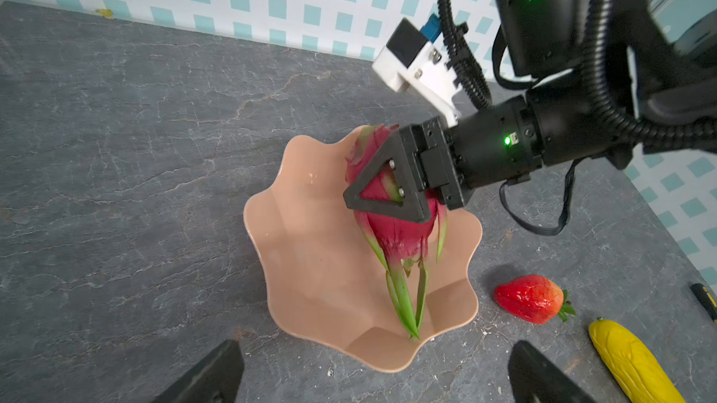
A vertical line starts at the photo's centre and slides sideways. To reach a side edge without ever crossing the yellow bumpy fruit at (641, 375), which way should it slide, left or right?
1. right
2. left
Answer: 2
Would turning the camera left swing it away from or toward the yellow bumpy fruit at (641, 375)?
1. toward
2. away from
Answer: 2
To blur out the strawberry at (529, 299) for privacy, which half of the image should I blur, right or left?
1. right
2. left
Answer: 1
